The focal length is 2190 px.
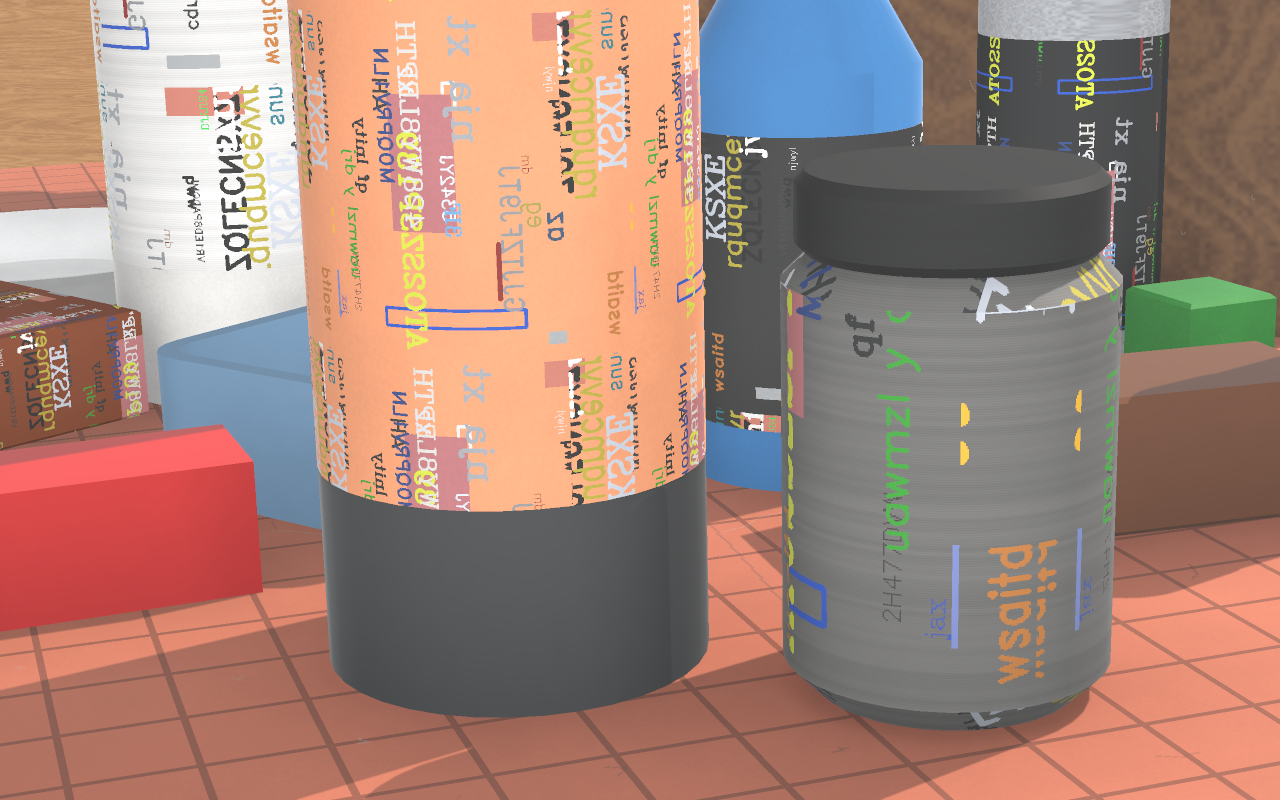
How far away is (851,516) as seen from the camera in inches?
15.16

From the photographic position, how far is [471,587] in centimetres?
39.9

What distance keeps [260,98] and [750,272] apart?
0.533 ft

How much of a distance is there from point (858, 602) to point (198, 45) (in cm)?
29.5

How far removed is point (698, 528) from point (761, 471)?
0.377 feet

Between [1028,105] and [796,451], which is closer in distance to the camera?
[796,451]

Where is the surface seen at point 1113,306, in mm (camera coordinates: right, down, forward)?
(83, -16, 384)

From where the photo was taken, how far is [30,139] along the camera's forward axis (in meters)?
4.079

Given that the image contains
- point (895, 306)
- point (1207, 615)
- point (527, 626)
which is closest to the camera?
point (895, 306)

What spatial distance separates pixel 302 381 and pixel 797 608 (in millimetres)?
157

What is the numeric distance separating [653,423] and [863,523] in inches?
1.76

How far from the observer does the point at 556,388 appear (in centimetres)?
39.0

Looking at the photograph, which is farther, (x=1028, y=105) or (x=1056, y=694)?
(x=1028, y=105)

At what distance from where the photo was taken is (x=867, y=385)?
14.84 inches

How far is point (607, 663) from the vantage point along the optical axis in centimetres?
40.7

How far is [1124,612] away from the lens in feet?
1.476

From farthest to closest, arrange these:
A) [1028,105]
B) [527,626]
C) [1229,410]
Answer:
[1028,105], [1229,410], [527,626]

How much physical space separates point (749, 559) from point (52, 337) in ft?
0.717

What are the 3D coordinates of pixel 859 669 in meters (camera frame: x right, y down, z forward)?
(0.039, 0.048, 0.391)

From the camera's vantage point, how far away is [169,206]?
24.09 inches

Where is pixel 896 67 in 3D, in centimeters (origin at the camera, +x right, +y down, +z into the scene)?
(6.1, -7.8, 51.7)

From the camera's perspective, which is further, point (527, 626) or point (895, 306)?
point (527, 626)

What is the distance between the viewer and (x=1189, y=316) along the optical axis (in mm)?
593
